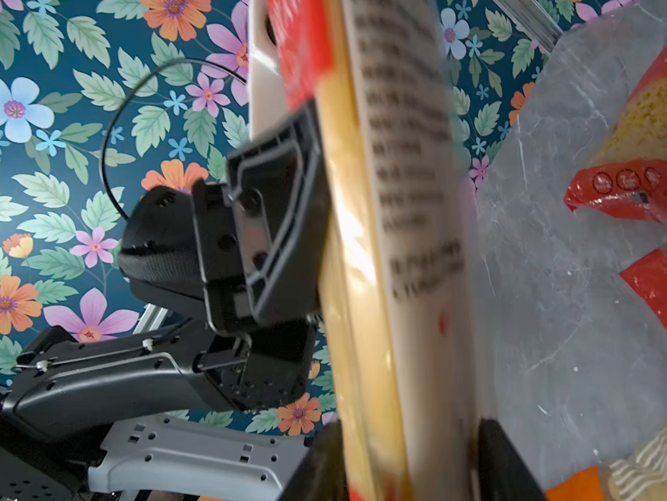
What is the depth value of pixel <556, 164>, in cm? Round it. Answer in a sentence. From where the picture was taken, pixel <556, 164> is about 47 centimeters away.
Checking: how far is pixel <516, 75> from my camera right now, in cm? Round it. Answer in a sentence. The distance between the lens and pixel <516, 75> is 69 centimeters.
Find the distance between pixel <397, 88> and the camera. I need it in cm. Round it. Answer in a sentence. The distance between the lens and pixel <397, 88> is 7 centimeters.
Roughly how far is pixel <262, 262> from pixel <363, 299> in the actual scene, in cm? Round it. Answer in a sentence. The direct distance between pixel <262, 262> and pixel <363, 299> works out to 8 centimeters.
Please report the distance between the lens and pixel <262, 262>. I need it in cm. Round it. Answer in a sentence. The image puts pixel <262, 262> at a depth of 15 centimeters.
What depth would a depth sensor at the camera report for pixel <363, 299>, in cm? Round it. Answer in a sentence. The camera sees pixel <363, 299> at a depth of 7 centimeters.
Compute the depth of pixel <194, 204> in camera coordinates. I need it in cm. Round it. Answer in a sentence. Looking through the camera, pixel <194, 204> is about 17 centimeters away.
